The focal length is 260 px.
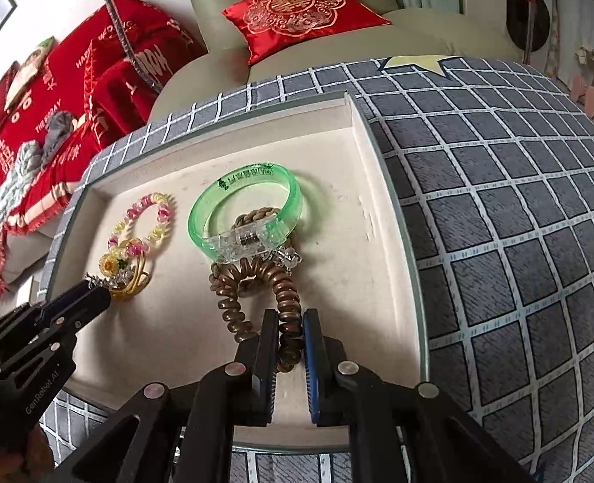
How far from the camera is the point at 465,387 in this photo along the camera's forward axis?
96 mm

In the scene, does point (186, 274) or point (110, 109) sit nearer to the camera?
point (186, 274)

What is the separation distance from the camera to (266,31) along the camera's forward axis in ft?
1.828

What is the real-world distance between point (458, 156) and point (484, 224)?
0.194 feet

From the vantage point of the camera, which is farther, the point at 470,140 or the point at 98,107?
the point at 98,107

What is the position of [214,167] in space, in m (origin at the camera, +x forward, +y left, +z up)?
(0.214, 0.070, 0.064)

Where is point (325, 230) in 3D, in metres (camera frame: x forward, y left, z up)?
(0.157, -0.017, 0.007)

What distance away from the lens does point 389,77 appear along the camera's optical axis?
233 mm

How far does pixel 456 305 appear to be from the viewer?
0.118 metres

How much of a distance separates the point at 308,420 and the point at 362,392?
0.066m

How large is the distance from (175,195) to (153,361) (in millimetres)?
137

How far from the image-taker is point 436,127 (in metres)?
0.181

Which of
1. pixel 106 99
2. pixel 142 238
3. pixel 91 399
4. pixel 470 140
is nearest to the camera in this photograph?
pixel 91 399

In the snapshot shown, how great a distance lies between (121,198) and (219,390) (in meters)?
0.265

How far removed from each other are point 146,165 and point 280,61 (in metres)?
0.496

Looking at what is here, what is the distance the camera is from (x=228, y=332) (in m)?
0.139

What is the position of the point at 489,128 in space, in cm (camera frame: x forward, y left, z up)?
(16.9, -16.8, 10.0)

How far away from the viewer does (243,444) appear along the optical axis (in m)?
0.081

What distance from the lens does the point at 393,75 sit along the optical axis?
0.233 metres

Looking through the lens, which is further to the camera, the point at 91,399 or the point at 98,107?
the point at 98,107

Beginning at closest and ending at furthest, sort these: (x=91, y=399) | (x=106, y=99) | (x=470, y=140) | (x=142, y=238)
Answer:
(x=91, y=399) → (x=470, y=140) → (x=142, y=238) → (x=106, y=99)

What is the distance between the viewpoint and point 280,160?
197 mm

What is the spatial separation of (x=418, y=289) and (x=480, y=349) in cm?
5.9
